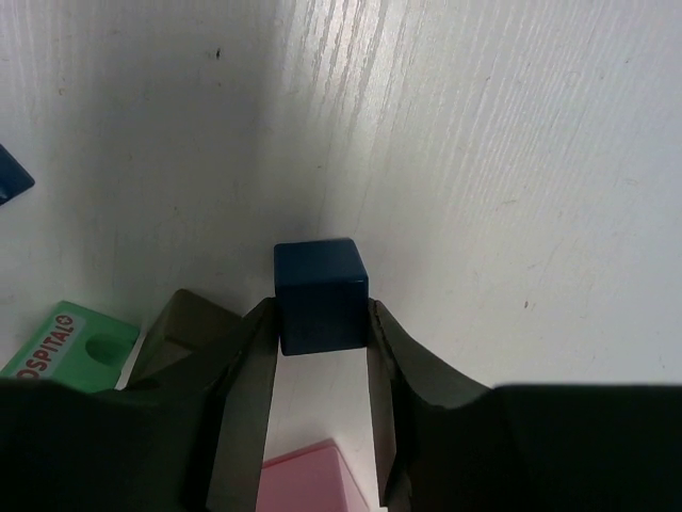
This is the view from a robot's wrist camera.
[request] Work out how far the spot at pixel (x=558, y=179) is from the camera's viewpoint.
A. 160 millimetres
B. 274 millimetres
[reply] A
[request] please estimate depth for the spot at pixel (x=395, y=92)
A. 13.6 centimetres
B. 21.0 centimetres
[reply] A
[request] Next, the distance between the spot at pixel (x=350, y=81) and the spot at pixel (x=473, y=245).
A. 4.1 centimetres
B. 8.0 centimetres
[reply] B
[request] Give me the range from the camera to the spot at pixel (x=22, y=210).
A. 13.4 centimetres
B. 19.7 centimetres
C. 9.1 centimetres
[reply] A
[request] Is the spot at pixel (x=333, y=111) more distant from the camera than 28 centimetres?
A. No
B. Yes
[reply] A
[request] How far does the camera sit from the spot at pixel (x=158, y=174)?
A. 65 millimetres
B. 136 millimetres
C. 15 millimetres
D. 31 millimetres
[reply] B
